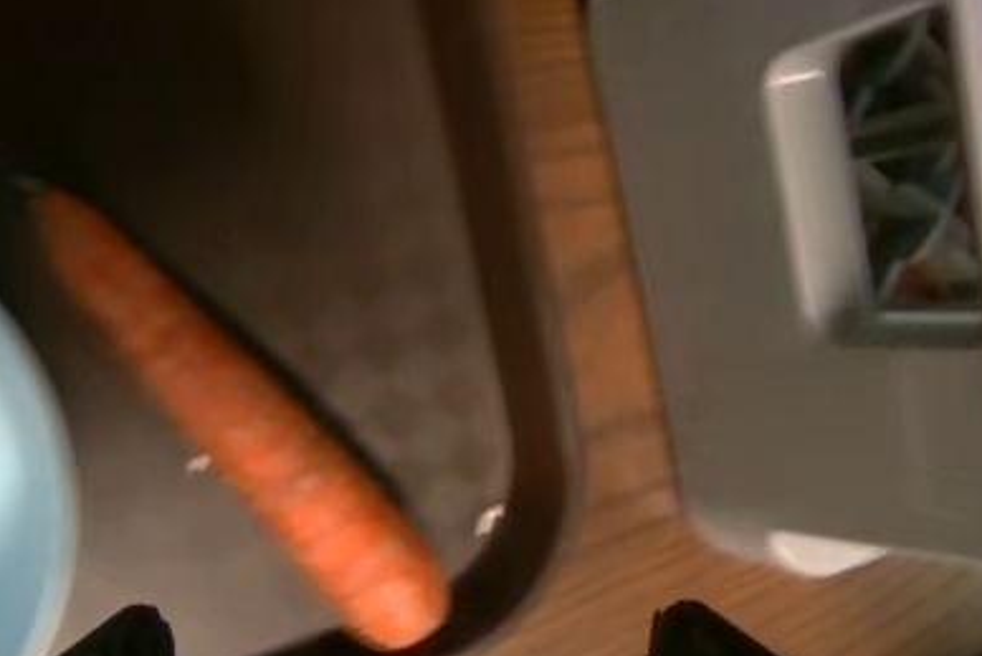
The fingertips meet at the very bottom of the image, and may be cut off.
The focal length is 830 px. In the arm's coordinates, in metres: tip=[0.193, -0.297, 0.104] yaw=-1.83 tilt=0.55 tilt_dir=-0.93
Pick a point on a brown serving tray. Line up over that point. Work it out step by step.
Brown serving tray: at (474, 279)
Where the gripper would land: (255, 499)
Gap right in the picture ≈ 0.061 m
Gap up in the picture ≈ 0.050 m
Picture right, in the arm's axes = (cos(yaw), sin(yaw)) = (cos(-1.83), sin(-1.83)) = (-0.256, -0.967)
Picture up, in the arm's axes = (-sin(yaw), cos(yaw)) = (0.967, -0.256)
Move = gap right · picture right + gap up · picture up = 0.061 · (-0.256, -0.967) + 0.050 · (0.967, -0.256) = (0.033, -0.072) m
Goal = tip + move = (0.193, -0.297) + (0.033, -0.072) = (0.226, -0.369) m
Distance to move = √(0.033² + (-0.072)²) = 0.079 m
Lined up before the move (within 0.02 m)? 0.079 ≥ 0.02, so no
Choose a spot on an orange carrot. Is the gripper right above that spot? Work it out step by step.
Orange carrot: at (234, 447)
Where the gripper would land: (255, 499)
Gap right in the picture ≈ -0.005 m
Gap up in the picture ≈ 0.011 m
Picture right, in the arm's axes = (cos(yaw), sin(yaw)) = (cos(-1.83), sin(-1.83)) = (-0.256, -0.967)
Picture up, in the arm's axes = (-sin(yaw), cos(yaw)) = (0.967, -0.256)
Move = gap right · picture right + gap up · picture up = -0.005 · (-0.256, -0.967) + 0.011 · (0.967, -0.256) = (0.012, 0.002) m
Goal = tip + move = (0.193, -0.297) + (0.012, 0.002) = (0.205, -0.295) m
Distance to move = √(0.012² + 0.002²) = 0.012 m
Lined up (within 0.02 m)? 0.012 < 0.02, so yes
